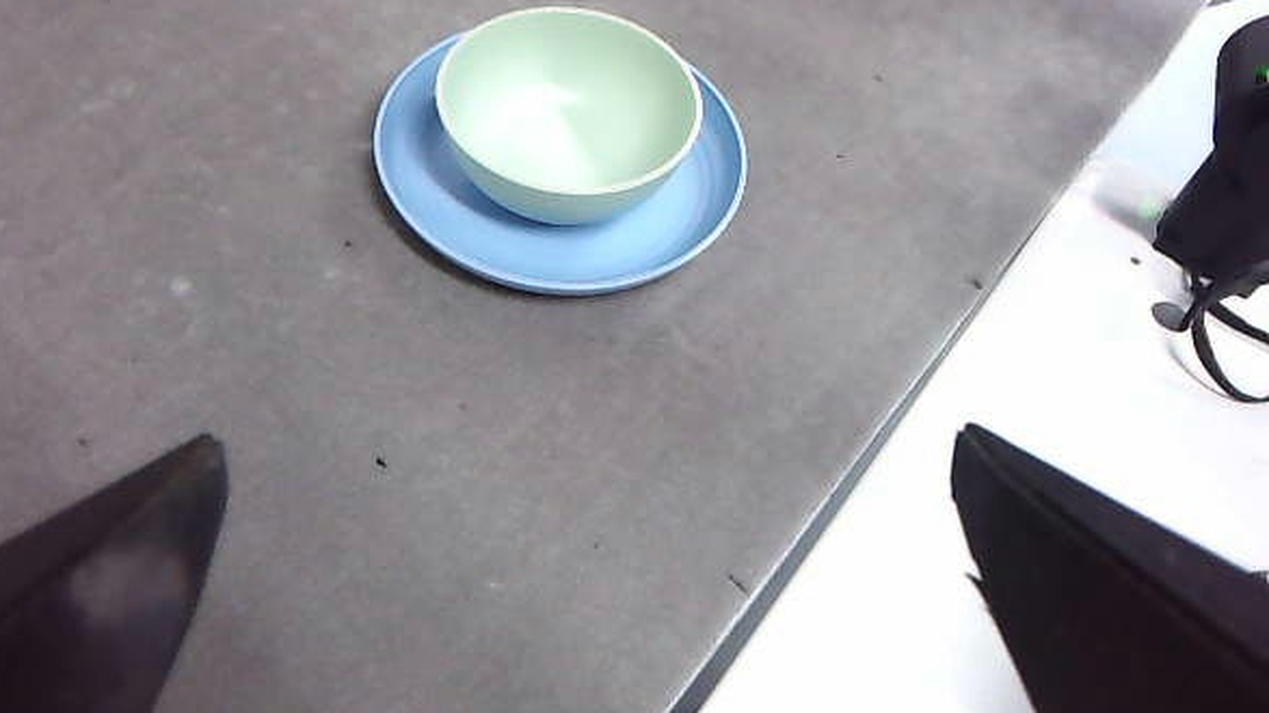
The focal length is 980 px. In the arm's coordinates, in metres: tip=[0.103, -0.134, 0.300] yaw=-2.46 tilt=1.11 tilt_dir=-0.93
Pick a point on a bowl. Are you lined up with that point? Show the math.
Bowl: at (567, 109)
Going straight down, the gripper lands: below the image
Gap right in the image ≈ 0.003 m
Gap up in the image ≈ 0.366 m
Image right, in the arm's axes = (cos(yaw), sin(yaw)) = (cos(-2.46), sin(-2.46)) = (-0.777, -0.630)
Image up, in the arm's axes = (-sin(yaw), cos(yaw)) = (0.630, -0.777)
Move = gap right × image right + gap up × image up = 0.003 × (-0.777, -0.630) + 0.366 × (0.630, -0.777) = (0.228, -0.286) m
New position = tip + move = (0.103, -0.134) + (0.228, -0.286) = (0.331, -0.420) m
Distance to move = √(0.228² + (-0.286)²) = 0.366 m
Lined up (within 0.02 m)? 0.366 ≥ 0.02, so no
